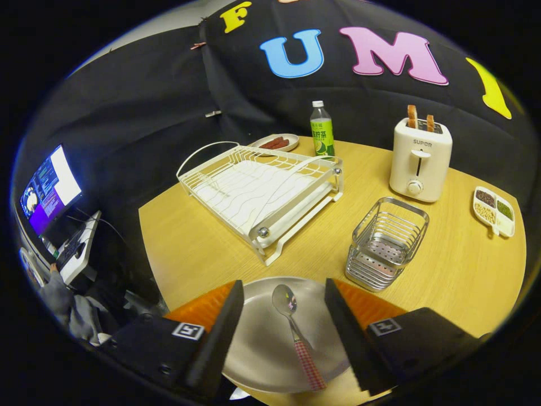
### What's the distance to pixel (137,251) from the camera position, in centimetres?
about 94.9 centimetres

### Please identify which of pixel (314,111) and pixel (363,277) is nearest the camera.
pixel (363,277)

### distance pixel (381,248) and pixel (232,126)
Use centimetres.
about 109.7 centimetres

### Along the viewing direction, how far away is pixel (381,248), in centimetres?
about 23.8 centimetres

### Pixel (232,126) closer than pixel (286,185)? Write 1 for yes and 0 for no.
0

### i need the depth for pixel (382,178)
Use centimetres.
about 40.0 centimetres

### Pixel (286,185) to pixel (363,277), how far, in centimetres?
about 30.5 centimetres

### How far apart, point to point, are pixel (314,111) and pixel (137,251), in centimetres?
about 129.4 centimetres

